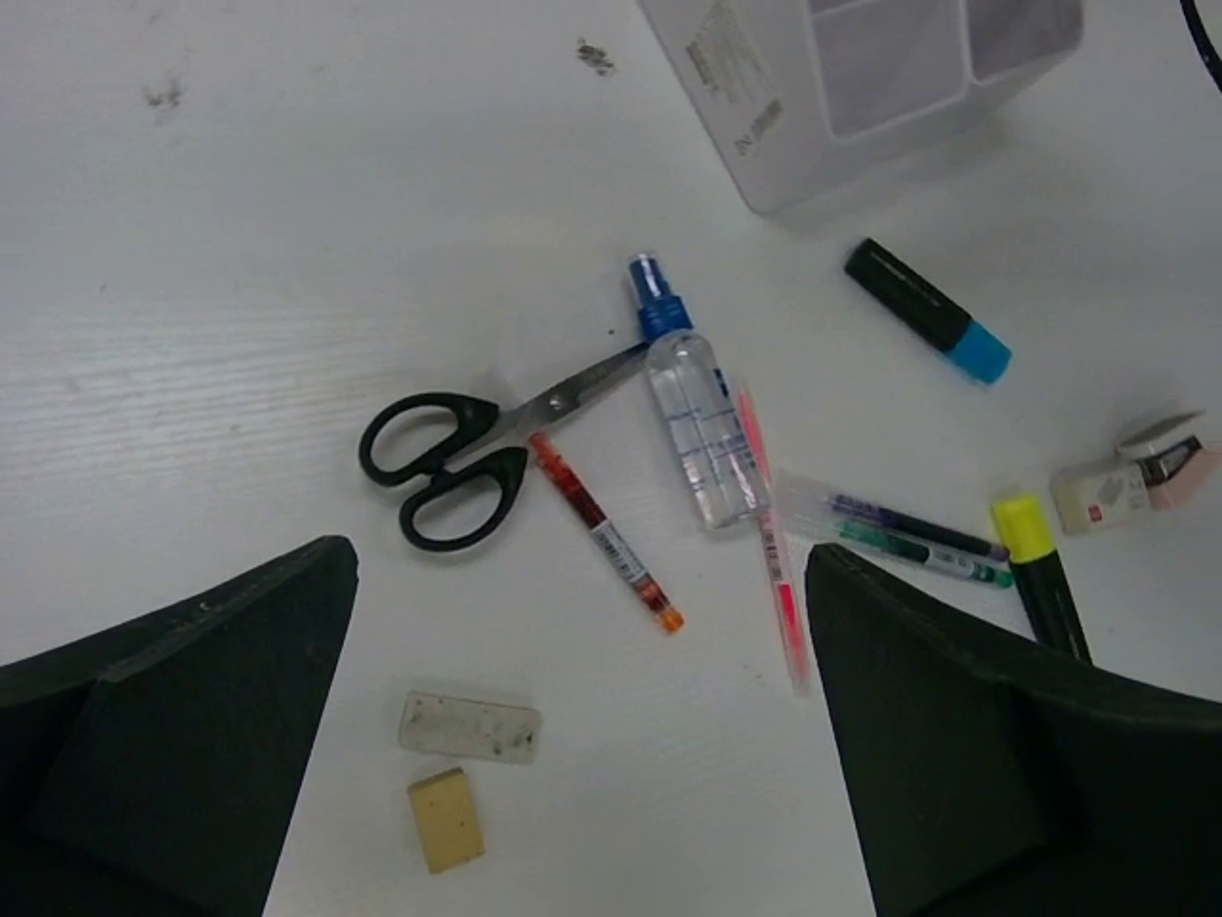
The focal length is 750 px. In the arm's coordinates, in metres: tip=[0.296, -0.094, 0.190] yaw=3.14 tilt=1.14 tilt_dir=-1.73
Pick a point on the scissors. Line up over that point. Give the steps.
Scissors: pixel (482, 421)
Where the gripper would land: (456, 602)
Error right in the picture ≈ 0.004 m
Error up in the picture ≈ 0.072 m
Picture right, in the arm's axes = (cos(yaw), sin(yaw)) = (cos(3.14), sin(3.14)) = (-1.000, 0.002)
Picture up, in the arm's axes = (-sin(yaw), cos(yaw)) = (-0.002, -1.000)
Move = error right × picture right + error up × picture up = 0.004 × (-1.000, 0.002) + 0.072 × (-0.002, -1.000) = (-0.004, -0.072) m
New position = tip + move = (0.296, -0.094) + (-0.004, -0.072) = (0.292, -0.166) m
Length of the move = √((-0.004)² + (-0.072)²) = 0.072 m
Lined up before moving (within 0.02 m)? 0.072 ≥ 0.02, so no
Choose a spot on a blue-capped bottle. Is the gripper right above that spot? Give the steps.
Blue-capped bottle: pixel (728, 486)
Where the gripper would land: (456, 602)
Error right in the picture ≈ 0.114 m
Error up in the picture ≈ 0.052 m
Picture right, in the arm's axes = (cos(yaw), sin(yaw)) = (cos(3.14), sin(3.14)) = (-1.000, 0.002)
Picture up, in the arm's axes = (-sin(yaw), cos(yaw)) = (-0.002, -1.000)
Move = error right × picture right + error up × picture up = 0.114 × (-1.000, 0.002) + 0.052 × (-0.002, -1.000) = (-0.114, -0.052) m
New position = tip + move = (0.296, -0.094) + (-0.114, -0.052) = (0.182, -0.146) m
Length of the move = √((-0.114)² + (-0.052)²) = 0.125 m
Lined up (within 0.02 m)? 0.125 ≥ 0.02, so no
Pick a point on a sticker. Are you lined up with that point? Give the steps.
Sticker: pixel (728, 62)
Where the gripper would land: (456, 602)
Error right in the picture ≈ 0.108 m
Error up in the picture ≈ 0.252 m
Picture right, in the arm's axes = (cos(yaw), sin(yaw)) = (cos(3.14), sin(3.14)) = (-1.000, 0.002)
Picture up, in the arm's axes = (-sin(yaw), cos(yaw)) = (-0.002, -1.000)
Move = error right × picture right + error up × picture up = 0.108 × (-1.000, 0.002) + 0.252 × (-0.002, -1.000) = (-0.109, -0.252) m
New position = tip + move = (0.296, -0.094) + (-0.109, -0.252) = (0.187, -0.346) m
Length of the move = √((-0.109)² + (-0.252)²) = 0.275 m
Lined up (within 0.02 m)? 0.275 ≥ 0.02, so no
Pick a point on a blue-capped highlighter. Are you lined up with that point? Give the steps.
Blue-capped highlighter: pixel (913, 300)
Where the gripper would land: (456, 602)
Error right in the picture ≈ 0.228 m
Error up in the picture ≈ 0.160 m
Picture right, in the arm's axes = (cos(yaw), sin(yaw)) = (cos(3.14), sin(3.14)) = (-1.000, 0.002)
Picture up, in the arm's axes = (-sin(yaw), cos(yaw)) = (-0.002, -1.000)
Move = error right × picture right + error up × picture up = 0.228 × (-1.000, 0.002) + 0.160 × (-0.002, -1.000) = (-0.228, -0.160) m
New position = tip + move = (0.296, -0.094) + (-0.228, -0.160) = (0.068, -0.254) m
Length of the move = √((-0.228)² + (-0.160)²) = 0.279 m
Lined up (within 0.02 m)? 0.279 ≥ 0.02, so no
